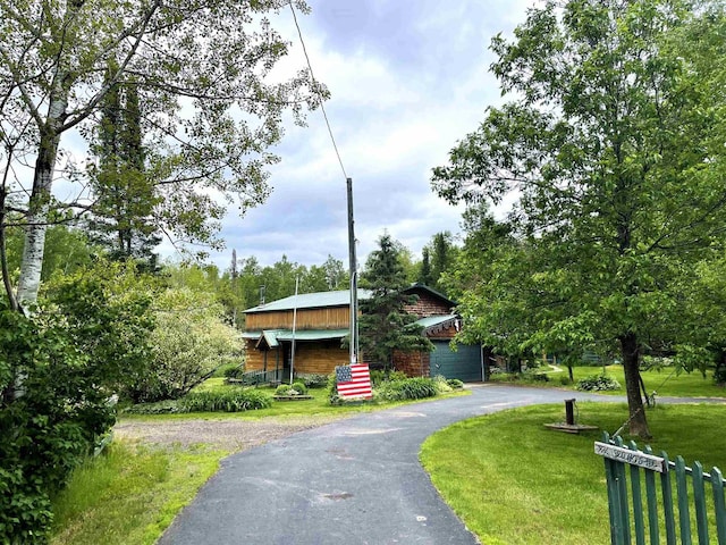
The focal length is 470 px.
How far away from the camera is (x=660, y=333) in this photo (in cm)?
917

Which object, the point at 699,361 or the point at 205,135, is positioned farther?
the point at 699,361

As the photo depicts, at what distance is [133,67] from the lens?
19.4 feet

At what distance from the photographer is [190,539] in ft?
15.4

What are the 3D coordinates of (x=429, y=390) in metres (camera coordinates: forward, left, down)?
(18.08, -2.53, 4.47)

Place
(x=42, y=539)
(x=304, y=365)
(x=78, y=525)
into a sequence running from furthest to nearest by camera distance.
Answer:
(x=304, y=365)
(x=78, y=525)
(x=42, y=539)

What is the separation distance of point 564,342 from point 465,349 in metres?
18.0

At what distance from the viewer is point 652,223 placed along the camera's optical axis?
27.5 feet

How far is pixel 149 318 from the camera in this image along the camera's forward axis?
18.6 ft

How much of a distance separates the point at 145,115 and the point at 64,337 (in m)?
3.05

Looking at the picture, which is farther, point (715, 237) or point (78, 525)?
point (715, 237)

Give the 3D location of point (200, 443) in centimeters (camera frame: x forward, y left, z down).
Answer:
(984, 337, 354)

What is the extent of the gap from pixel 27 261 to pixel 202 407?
36.9ft

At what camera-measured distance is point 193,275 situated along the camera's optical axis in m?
47.0

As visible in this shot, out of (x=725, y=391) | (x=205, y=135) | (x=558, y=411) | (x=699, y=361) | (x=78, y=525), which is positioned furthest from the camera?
(x=725, y=391)

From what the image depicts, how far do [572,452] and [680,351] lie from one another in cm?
258

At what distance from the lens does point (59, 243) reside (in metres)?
31.8

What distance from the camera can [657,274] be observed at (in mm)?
8219

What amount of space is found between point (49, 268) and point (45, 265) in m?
0.42

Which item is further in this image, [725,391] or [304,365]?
[304,365]

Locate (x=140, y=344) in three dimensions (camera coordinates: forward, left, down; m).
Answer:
(5.50, 2.58, 0.83)

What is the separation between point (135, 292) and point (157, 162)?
625cm

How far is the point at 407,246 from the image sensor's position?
6506 cm
